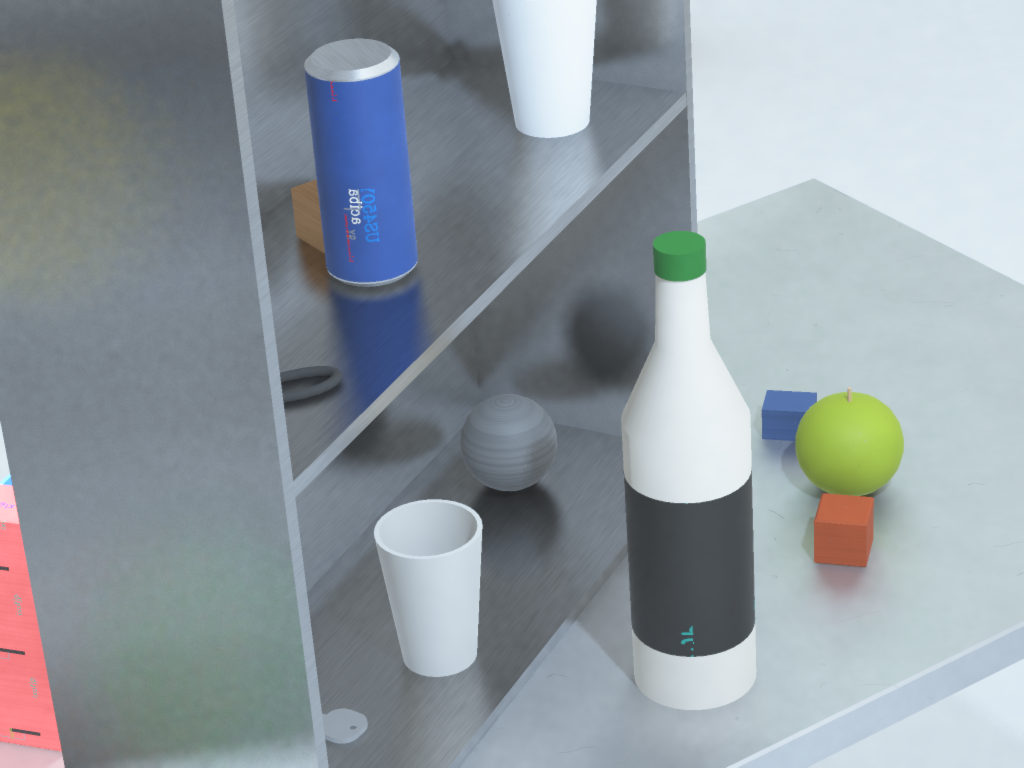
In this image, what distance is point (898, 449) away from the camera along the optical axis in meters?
1.80

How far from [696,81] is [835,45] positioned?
291 millimetres

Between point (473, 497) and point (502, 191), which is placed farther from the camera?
point (473, 497)

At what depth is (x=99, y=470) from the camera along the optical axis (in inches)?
54.80

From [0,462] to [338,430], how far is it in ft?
8.15

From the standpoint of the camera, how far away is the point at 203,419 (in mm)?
1340

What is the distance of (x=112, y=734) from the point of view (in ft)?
4.89

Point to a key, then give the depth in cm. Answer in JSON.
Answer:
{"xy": [343, 725], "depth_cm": 161.6}

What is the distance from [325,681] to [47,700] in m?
0.17

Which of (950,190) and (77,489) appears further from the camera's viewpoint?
(950,190)

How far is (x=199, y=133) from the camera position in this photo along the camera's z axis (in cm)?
125.2

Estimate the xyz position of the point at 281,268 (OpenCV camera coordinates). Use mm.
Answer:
(-134, -67, 1553)

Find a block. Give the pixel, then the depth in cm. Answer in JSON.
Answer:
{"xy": [784, 413], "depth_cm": 188.4}

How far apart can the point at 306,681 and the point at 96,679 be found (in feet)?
0.47

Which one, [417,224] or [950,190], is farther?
[950,190]

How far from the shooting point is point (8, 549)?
5.127ft

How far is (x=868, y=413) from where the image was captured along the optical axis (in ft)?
5.88

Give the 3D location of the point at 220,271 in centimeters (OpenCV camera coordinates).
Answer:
(-14.1, -5.4, 128.7)

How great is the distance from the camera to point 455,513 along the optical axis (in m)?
1.66
